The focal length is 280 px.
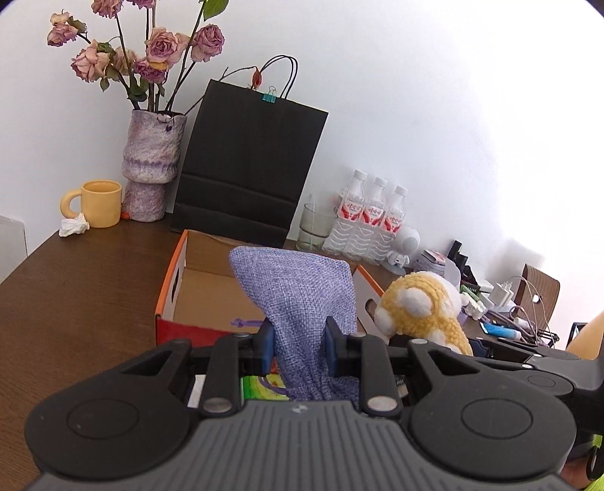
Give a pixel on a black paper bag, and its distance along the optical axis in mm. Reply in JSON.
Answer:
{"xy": [249, 170], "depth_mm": 548}

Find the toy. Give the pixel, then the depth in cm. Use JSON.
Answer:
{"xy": [419, 310], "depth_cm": 19.6}

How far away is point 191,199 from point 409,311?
19.38 inches

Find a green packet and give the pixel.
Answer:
[255, 387]

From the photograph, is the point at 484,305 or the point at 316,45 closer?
the point at 316,45

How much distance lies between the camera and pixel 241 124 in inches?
20.06

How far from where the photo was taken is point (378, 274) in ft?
2.400

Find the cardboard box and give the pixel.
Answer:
[177,287]

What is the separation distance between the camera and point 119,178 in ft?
1.938

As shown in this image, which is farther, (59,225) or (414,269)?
(414,269)

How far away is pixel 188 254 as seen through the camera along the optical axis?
0.455 meters

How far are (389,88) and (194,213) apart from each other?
56.3 centimetres

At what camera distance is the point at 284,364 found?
0.442 feet

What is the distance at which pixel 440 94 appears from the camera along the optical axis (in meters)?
0.626

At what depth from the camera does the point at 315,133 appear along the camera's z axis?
529 mm

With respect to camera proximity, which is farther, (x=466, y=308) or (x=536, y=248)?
(x=536, y=248)

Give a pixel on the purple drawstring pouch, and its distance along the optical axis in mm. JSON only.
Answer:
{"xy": [300, 302], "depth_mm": 148}

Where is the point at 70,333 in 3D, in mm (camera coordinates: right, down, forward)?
(-284, 98, 249)

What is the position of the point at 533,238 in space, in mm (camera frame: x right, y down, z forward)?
(1033, -67, 940)

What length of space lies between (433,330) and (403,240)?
59.0 centimetres

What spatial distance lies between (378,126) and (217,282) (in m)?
0.537

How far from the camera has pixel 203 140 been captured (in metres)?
0.505

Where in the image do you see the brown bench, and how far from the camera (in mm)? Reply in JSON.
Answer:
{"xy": [76, 287], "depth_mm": 315}
